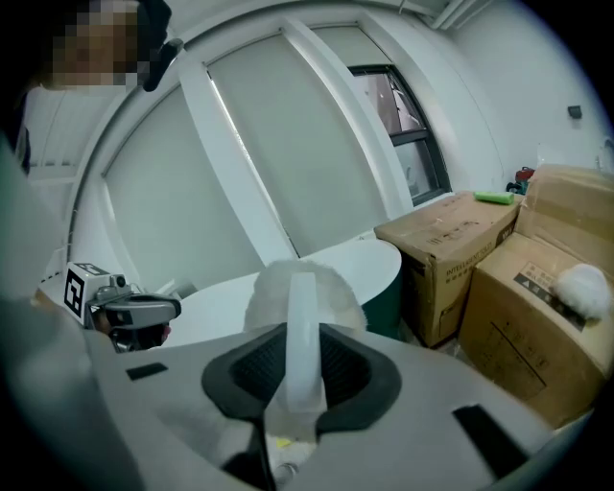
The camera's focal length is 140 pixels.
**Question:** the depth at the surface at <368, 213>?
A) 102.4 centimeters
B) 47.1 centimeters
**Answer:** A

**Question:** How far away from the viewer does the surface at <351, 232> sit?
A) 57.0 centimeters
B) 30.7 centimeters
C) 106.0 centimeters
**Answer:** C

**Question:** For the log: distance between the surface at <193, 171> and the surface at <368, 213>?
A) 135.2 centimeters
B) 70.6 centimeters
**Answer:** A

